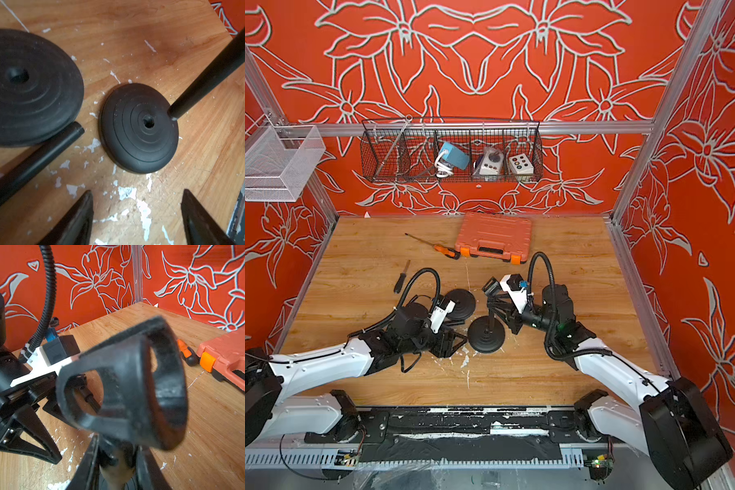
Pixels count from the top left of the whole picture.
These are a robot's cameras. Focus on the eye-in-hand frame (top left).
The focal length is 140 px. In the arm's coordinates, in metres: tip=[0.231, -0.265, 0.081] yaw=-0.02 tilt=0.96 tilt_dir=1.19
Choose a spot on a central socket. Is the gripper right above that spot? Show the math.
Central socket: at (148, 122)
Where the gripper would land: (109, 190)
Error right in the image ~ 0.043 m
Error up in the image ~ 0.077 m
Image right, in the arm's axes = (cos(yaw), sin(yaw)) = (cos(-0.02), sin(-0.02)) = (1.000, -0.020)
Image up, in the arm's axes = (-sin(yaw), cos(yaw)) = (0.020, 1.000)
Move = error right * image right + error up * image up = 0.043 * (1.000, -0.020) + 0.077 * (0.020, 1.000) = (0.045, 0.076) m
Goal = tip + move = (0.231, -0.265) + (0.045, 0.076) = (0.276, -0.189) m
Length of the move = sqrt(0.045**2 + 0.076**2) = 0.088 m
Lined up (within 0.02 m)? 0.088 >= 0.02, so no
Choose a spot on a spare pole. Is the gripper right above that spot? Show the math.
Spare pole: at (23, 167)
Where the gripper would land: (109, 190)
Error right in the image ~ -0.078 m
Error up in the image ~ 0.018 m
Image right, in the arm's axes = (cos(yaw), sin(yaw)) = (cos(-0.02), sin(-0.02)) = (1.000, -0.020)
Image up, in the arm's axes = (-sin(yaw), cos(yaw)) = (0.020, 1.000)
Move = error right * image right + error up * image up = -0.078 * (1.000, -0.020) + 0.018 * (0.020, 1.000) = (-0.078, 0.020) m
Goal = tip + move = (0.231, -0.265) + (-0.078, 0.020) = (0.153, -0.245) m
Length of the move = sqrt((-0.078)**2 + 0.020**2) = 0.081 m
Lined up (within 0.02 m)? 0.081 >= 0.02, so no
